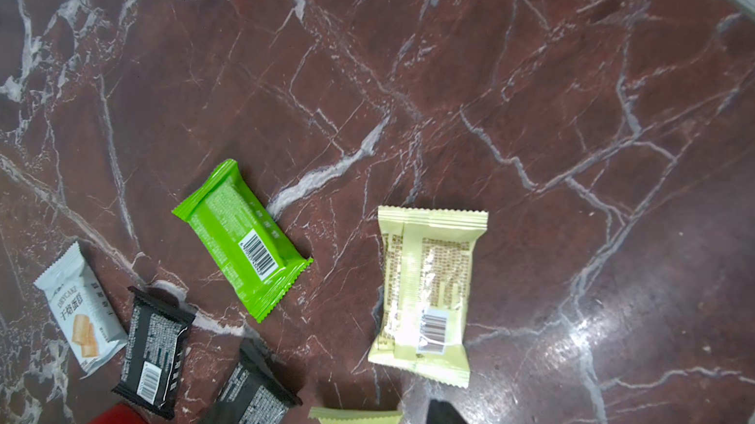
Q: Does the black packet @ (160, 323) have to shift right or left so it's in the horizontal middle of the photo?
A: Right.
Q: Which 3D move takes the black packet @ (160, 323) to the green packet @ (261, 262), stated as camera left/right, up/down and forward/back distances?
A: 76 millimeters right, 42 millimeters up, 29 millimeters back.
